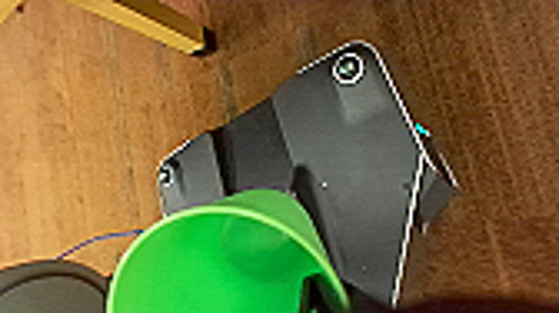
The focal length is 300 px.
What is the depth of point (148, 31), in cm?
87.3
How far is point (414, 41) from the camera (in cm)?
74.5
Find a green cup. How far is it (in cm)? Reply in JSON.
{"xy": [224, 258], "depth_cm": 18.5}
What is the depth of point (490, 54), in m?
0.670
